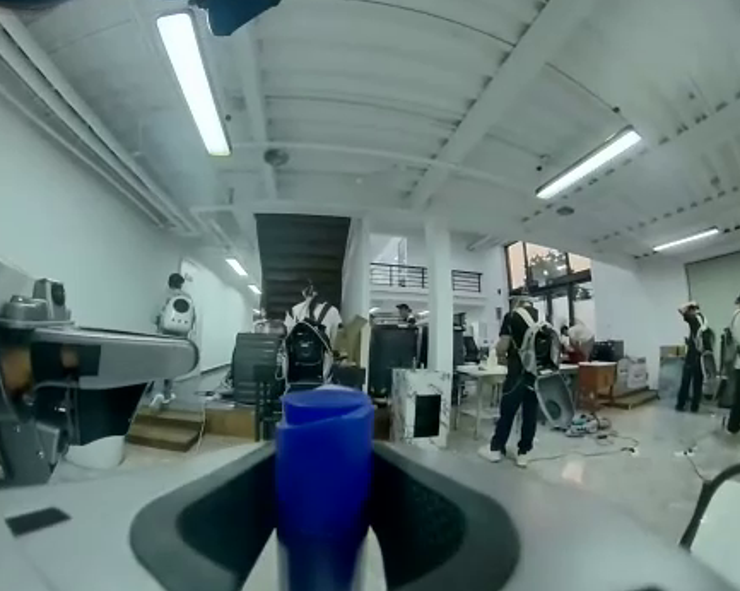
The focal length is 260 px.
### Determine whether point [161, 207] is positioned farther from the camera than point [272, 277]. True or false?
False.

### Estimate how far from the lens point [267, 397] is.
255 centimeters.

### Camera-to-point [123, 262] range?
215 centimeters.

